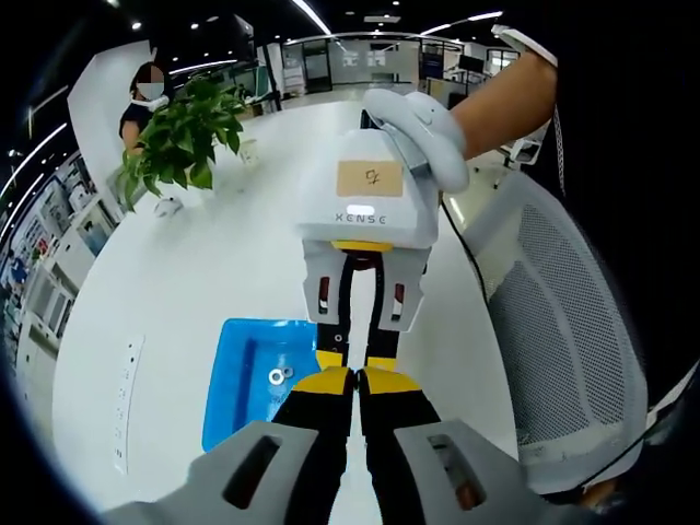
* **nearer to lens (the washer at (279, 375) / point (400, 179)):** Point (400, 179).
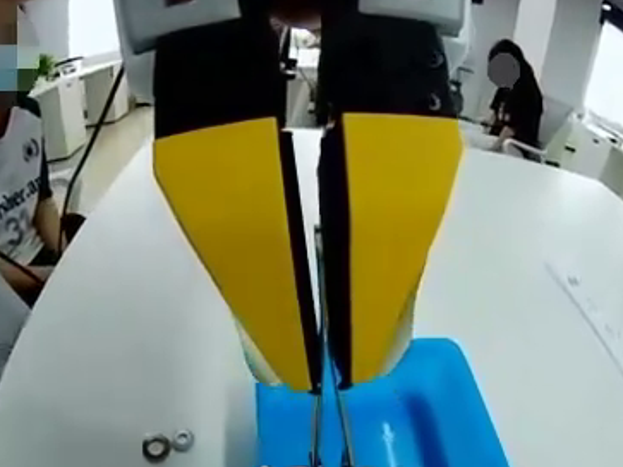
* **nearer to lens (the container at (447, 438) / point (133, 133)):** The container at (447, 438).
